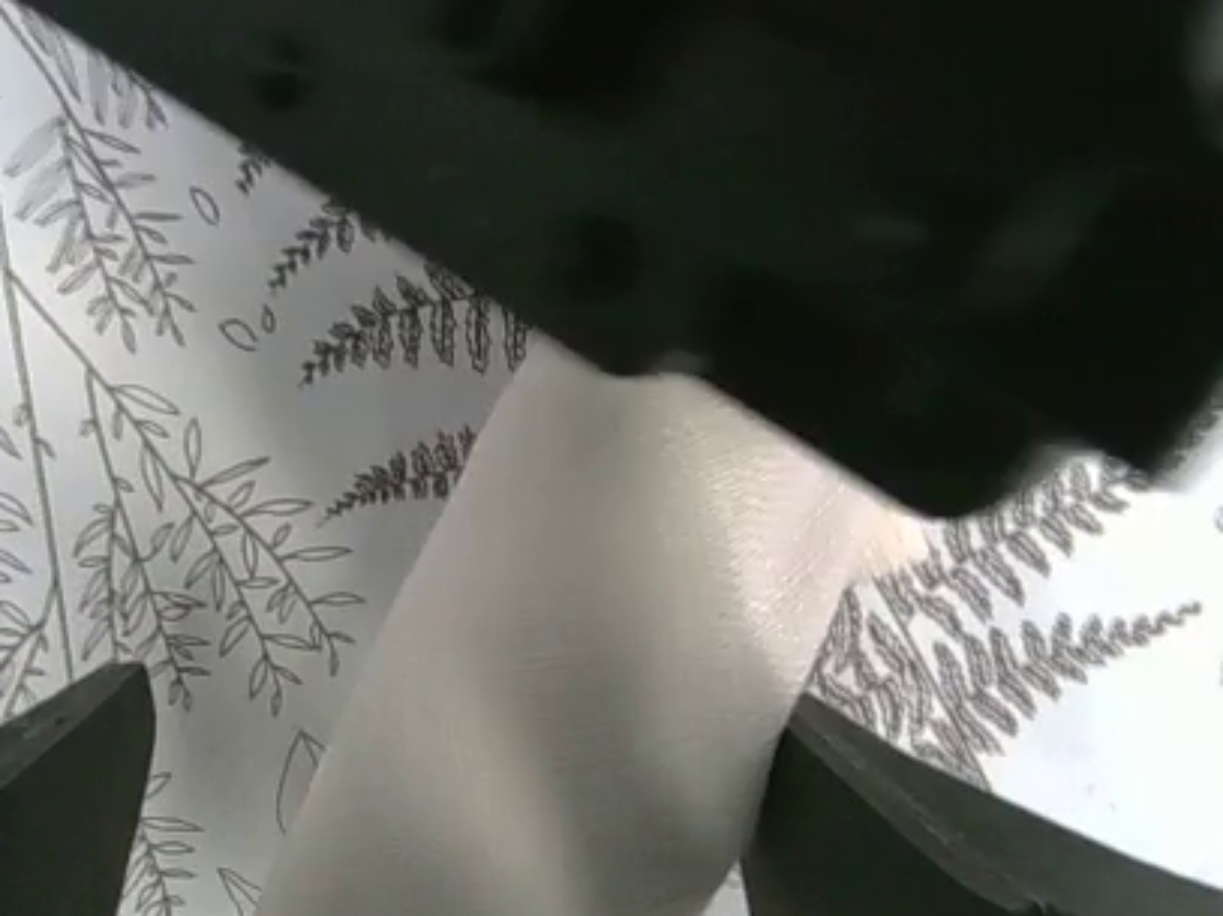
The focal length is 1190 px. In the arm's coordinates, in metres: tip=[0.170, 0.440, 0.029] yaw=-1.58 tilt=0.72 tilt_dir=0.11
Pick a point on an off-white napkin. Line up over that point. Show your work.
Off-white napkin: pixel (518, 830)
Spot straight below the gripper: (431, 693)
Gap right in the image ≈ 0.012 m
Gap up in the image ≈ -0.007 m
Image right, in the arm's axes = (cos(yaw), sin(yaw)) = (cos(-1.58), sin(-1.58)) = (-0.009, -1.000)
Image up, in the arm's axes = (-sin(yaw), cos(yaw)) = (1.000, -0.009)
Move = gap right × image right + gap up × image up = 0.012 × (-0.009, -1.000) + (-0.007) × (1.000, -0.009) = (-0.007, -0.012) m
Goal = tip + move = (0.170, 0.440) + (-0.007, -0.012) = (0.163, 0.428) m
Length of the move = √((-0.007)² + (-0.012)²) = 0.014 m
Lined up already (within 0.02 m)? 0.014 < 0.02, so yes
